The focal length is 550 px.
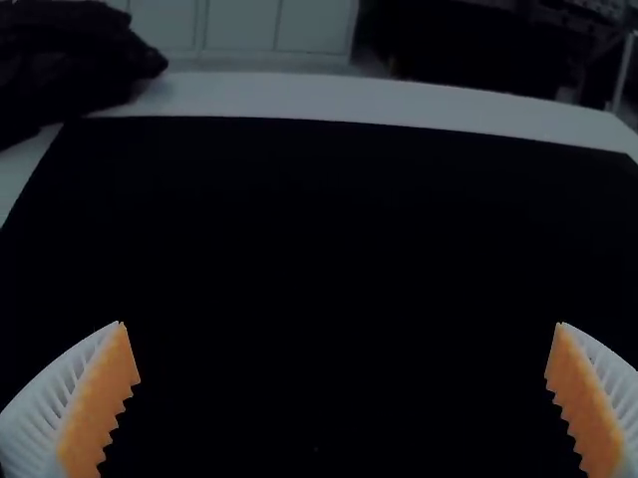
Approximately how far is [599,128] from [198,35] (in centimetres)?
289.3

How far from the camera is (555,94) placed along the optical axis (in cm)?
333.2

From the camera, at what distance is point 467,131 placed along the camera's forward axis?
83.9 cm

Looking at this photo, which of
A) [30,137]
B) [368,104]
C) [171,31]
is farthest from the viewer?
[171,31]

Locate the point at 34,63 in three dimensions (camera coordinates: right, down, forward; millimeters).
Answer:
(-453, -269, 622)

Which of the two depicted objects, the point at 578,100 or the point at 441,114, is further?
the point at 578,100

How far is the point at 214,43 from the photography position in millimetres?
3292

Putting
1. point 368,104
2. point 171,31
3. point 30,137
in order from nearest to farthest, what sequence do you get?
1. point 30,137
2. point 368,104
3. point 171,31

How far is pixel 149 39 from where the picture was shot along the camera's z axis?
10.439ft

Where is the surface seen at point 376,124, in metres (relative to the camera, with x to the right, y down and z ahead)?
(0.042, -0.185, 0.804)

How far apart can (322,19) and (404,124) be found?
2.779 meters

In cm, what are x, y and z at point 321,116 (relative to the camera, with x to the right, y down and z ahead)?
(-4.1, -20.6, 83.4)

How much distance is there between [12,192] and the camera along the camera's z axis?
0.562 meters

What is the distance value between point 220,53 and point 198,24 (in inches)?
10.38

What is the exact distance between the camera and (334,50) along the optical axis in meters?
3.438

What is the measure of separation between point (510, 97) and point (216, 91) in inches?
24.11

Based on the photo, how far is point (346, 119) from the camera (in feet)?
2.743

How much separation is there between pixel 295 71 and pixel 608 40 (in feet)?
6.920

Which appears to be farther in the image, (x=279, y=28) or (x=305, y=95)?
(x=279, y=28)

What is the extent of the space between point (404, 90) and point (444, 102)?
3.15 inches

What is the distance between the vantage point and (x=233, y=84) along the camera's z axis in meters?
0.919

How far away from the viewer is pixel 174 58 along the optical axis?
3298mm

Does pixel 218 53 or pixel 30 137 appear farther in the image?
pixel 218 53
